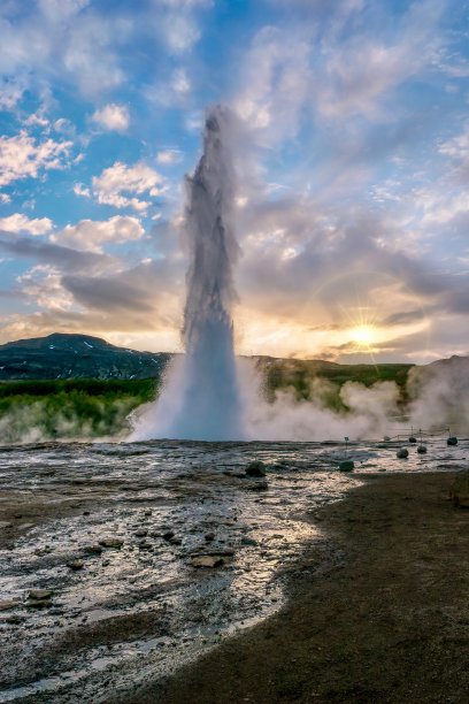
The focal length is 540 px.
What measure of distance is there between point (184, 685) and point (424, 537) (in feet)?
19.1

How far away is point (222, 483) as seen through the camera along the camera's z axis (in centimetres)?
1686

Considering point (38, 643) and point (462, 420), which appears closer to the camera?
point (38, 643)

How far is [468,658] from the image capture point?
4535 millimetres

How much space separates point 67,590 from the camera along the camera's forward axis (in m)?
6.70

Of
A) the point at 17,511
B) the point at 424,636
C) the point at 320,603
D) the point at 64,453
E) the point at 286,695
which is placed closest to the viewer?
the point at 286,695

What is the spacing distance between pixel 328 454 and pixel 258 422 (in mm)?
13788

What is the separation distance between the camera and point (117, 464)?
2330cm

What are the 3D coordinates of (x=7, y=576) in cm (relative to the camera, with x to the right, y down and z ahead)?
(-306, 303, 728)

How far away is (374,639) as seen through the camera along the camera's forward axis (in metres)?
5.02

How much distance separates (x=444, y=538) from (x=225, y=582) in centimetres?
400

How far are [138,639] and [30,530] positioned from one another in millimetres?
5773

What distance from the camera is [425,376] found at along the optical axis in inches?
2549

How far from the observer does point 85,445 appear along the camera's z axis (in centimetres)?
3381

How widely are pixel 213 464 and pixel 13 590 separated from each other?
1589 centimetres

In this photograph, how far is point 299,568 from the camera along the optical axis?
7355 mm

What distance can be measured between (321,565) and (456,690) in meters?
3.53

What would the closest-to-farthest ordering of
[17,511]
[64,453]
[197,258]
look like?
[17,511] < [64,453] < [197,258]

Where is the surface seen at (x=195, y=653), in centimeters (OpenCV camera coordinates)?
(-35, 272, 487)

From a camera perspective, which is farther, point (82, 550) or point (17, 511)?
point (17, 511)

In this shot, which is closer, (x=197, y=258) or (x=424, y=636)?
(x=424, y=636)

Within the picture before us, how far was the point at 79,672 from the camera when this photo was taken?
4582 mm

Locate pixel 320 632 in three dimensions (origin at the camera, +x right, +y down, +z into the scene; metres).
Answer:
(0.83, 2.72, 5.24)
